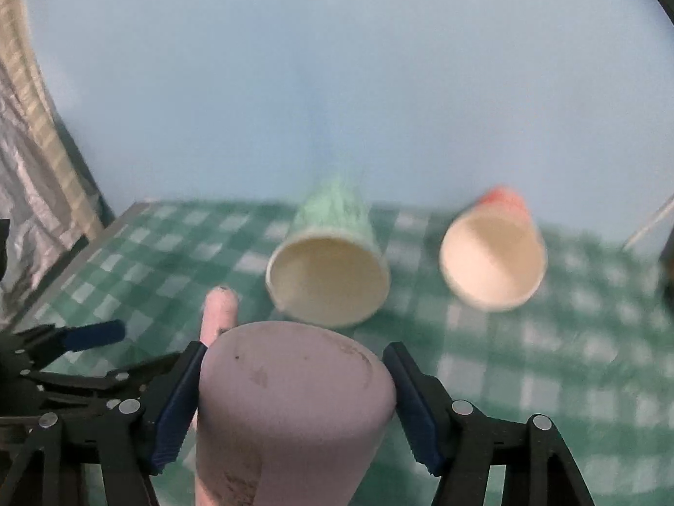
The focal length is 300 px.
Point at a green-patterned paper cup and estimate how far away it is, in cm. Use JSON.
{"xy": [328, 276], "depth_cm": 24.9}
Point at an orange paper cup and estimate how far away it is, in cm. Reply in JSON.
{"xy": [493, 250], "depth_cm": 24.5}
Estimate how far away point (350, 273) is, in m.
0.245
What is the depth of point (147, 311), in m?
0.272
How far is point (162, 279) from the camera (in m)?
0.305
